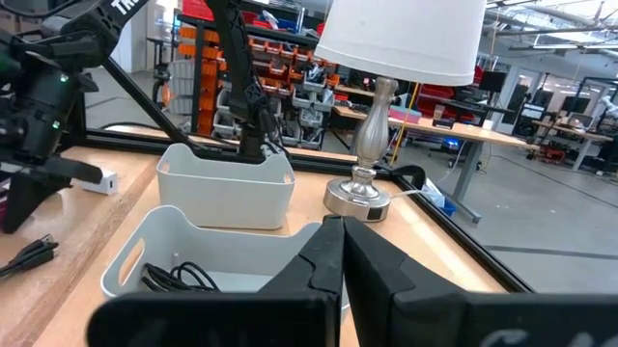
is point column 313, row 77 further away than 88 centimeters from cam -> Yes.
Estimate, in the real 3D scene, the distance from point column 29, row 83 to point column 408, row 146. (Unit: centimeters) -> Approximately 419.6 centimeters.
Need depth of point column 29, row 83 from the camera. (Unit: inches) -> Approximately 13.5 inches.
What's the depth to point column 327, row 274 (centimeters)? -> Approximately 6.4 centimeters.
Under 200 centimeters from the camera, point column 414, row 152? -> No.
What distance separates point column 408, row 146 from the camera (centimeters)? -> Approximately 419.5 centimeters.
